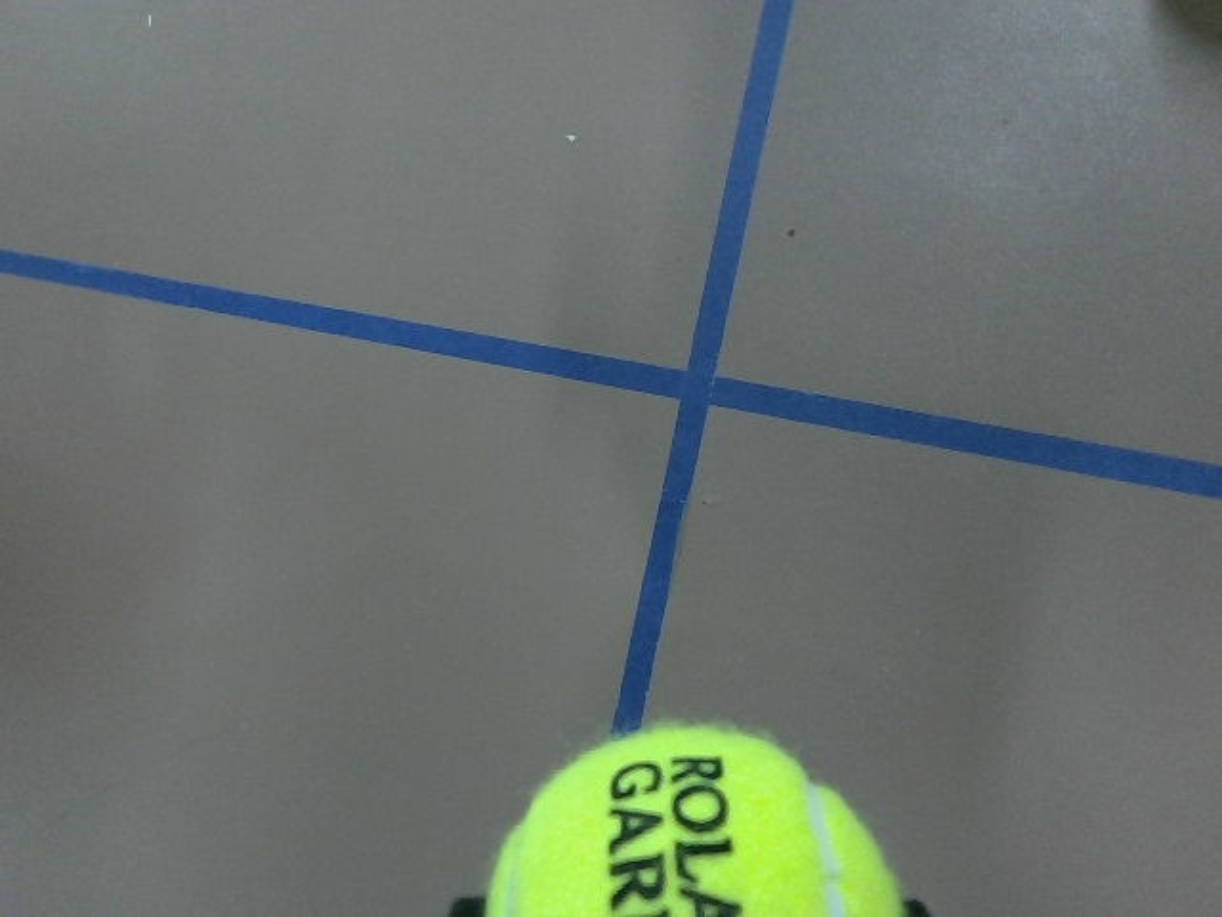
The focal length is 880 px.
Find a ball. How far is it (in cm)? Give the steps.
Location: (676, 820)
Edge pixels: (522, 820), (858, 820)
Apparent size = 858 − 522 = 336 px
Real size ≈ 4.5 cm
Depth = focal length × real size / apparent size = 880 × 4.5 / 336 = 11.8 cm
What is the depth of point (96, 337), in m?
0.373
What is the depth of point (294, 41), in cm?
35.1
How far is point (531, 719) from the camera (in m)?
0.322
